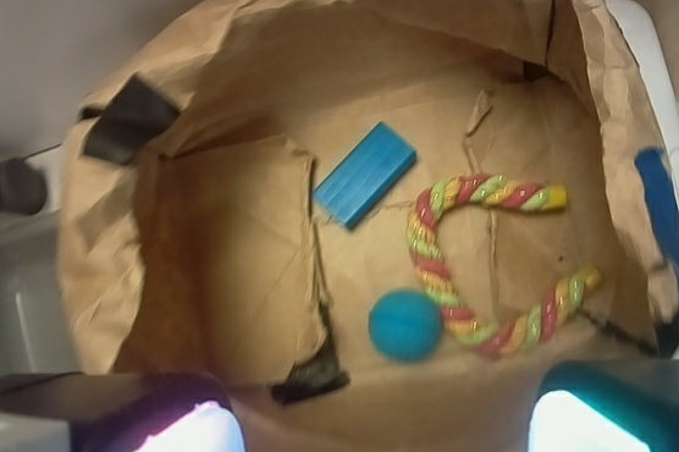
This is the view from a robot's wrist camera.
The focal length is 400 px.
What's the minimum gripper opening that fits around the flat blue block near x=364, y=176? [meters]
0.032 metres.
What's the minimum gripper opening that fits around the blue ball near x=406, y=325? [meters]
0.040 metres.
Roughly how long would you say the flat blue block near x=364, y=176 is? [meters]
0.062 metres.
